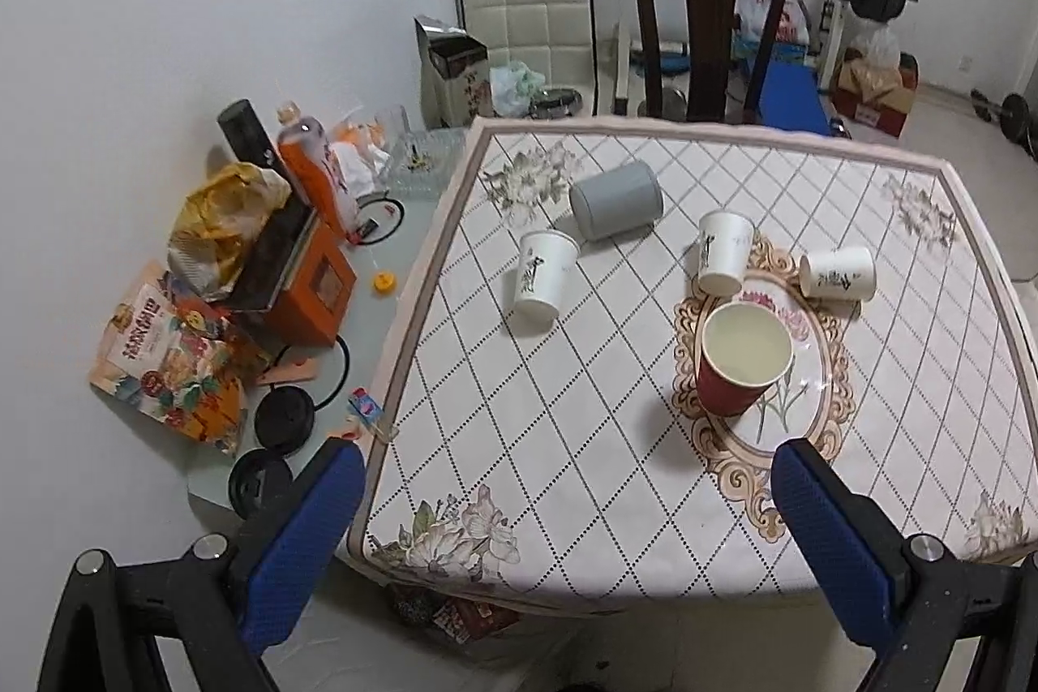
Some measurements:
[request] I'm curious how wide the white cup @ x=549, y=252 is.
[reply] 5.7 cm.
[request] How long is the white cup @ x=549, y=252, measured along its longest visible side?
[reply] 10.8 cm.
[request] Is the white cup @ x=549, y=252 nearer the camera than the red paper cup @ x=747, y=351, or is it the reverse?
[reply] The red paper cup.
